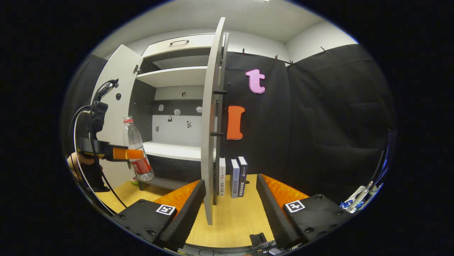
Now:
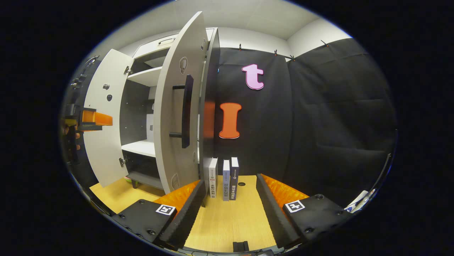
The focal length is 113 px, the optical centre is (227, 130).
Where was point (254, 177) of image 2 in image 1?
[255, 177]
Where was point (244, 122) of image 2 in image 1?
[247, 124]
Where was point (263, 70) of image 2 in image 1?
[264, 75]
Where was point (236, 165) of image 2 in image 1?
[244, 163]
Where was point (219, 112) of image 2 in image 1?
[225, 114]
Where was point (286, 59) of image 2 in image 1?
[286, 64]
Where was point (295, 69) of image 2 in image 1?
[294, 74]
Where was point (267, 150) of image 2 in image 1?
[268, 150]
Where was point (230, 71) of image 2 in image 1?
[234, 75]
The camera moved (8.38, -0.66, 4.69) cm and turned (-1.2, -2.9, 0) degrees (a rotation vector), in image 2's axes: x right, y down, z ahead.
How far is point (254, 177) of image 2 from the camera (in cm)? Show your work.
In image 1: (255, 177)
Lens distortion: too large to triangulate
Depth by eye ≈ 90.2 cm
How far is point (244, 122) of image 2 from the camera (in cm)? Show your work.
In image 1: (247, 124)
Lens distortion: small
Corrected for the turn = (247, 124) rotated by (1.2, 2.9, 0) degrees = (253, 122)
Disparity in x = 253 − 244 = 9 px, too small to triangulate
Depth by eye ≈ 88.3 cm
